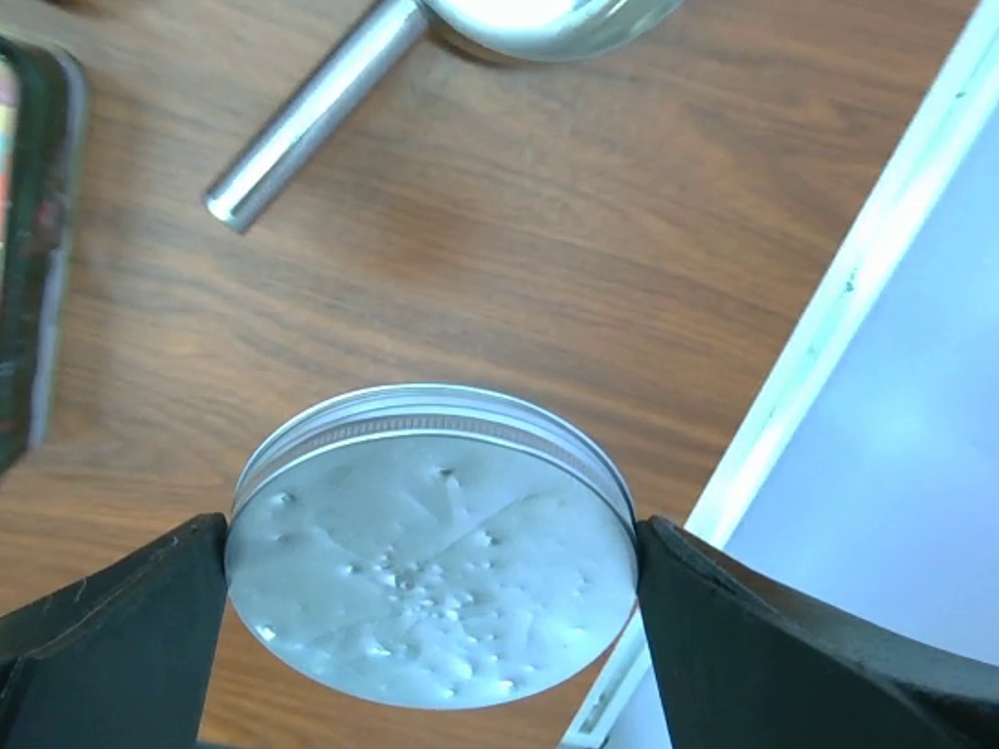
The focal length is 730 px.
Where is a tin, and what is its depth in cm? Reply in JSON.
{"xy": [430, 553], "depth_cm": 13.6}
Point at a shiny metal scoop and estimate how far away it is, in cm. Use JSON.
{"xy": [516, 24], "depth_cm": 22.6}
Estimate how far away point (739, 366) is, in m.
0.333
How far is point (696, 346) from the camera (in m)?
0.328
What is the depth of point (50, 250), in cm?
27.8
